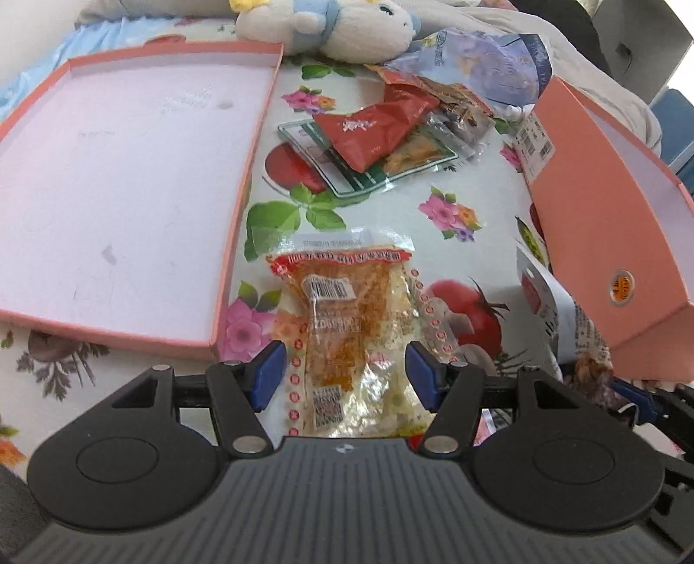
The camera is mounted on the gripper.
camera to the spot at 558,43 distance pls ~22.5 inches
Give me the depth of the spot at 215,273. ~7.2 inches
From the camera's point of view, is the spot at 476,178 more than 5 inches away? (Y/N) Y
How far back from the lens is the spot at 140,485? ~1.6 inches
